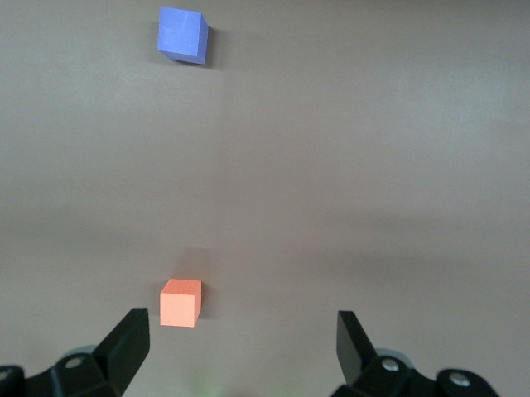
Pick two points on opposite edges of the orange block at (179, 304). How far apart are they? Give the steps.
Actual size: about 8.1 cm
Edge pixels: (179, 326), (181, 280)
Size in the image = sqrt((181 - 179)^2 + (326 - 280)^2) = 46 px
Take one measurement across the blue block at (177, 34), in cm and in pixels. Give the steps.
Actual size: about 7.3 cm
Edge pixels: (159, 32), (207, 38)
Size in the image = sqrt((207 - 159)^2 + (38 - 32)^2) = 48 px
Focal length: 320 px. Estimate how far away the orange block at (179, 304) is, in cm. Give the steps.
Distance = focal length * actual size / size in the image = 320 * 8.1 / 46 = 56.3 cm
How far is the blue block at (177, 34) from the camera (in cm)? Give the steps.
Distance = focal length * actual size / size in the image = 320 * 7.3 / 48 = 48.7 cm
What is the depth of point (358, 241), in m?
0.599
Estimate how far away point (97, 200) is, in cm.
57.8
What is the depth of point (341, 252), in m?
0.604
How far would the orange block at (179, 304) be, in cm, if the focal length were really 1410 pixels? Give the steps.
Distance = focal length * actual size / size in the image = 1410 * 8.1 / 46 = 248.3 cm
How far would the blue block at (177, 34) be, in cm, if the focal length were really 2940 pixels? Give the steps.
Distance = focal length * actual size / size in the image = 2940 * 7.3 / 48 = 447.1 cm
